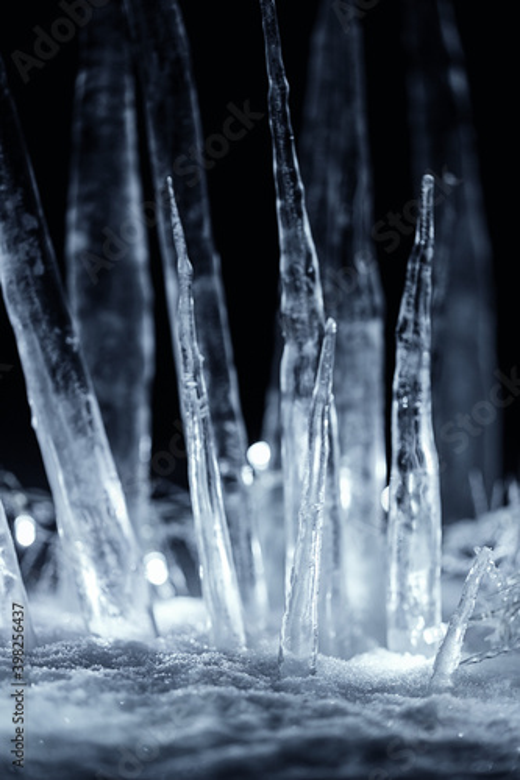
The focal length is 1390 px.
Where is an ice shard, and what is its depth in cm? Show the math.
Position in the image: (416, 460)
Edge pixels: (416, 652), (425, 180)
Apparent span = sqrt((425 - 416)^2 + (652 - 180)^2) = 472 px
Actual span ≈ 25.0 cm
Depth = focal length * actual span / apparent span = 1390 * 25.0 / 472 = 73.6 cm
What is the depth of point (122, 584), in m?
0.737
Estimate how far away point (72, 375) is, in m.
0.732
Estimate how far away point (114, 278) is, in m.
0.899
